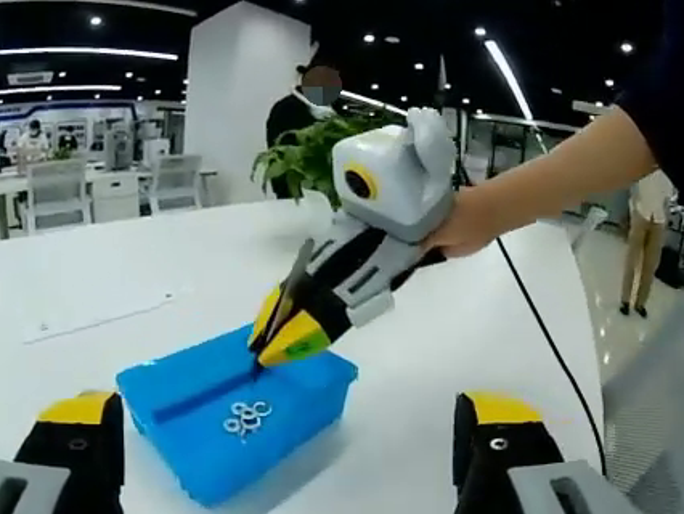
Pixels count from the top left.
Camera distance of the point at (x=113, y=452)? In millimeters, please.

69

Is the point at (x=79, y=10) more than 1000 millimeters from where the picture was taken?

yes

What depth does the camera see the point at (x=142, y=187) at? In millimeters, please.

2502

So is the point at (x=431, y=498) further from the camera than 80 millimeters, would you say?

yes

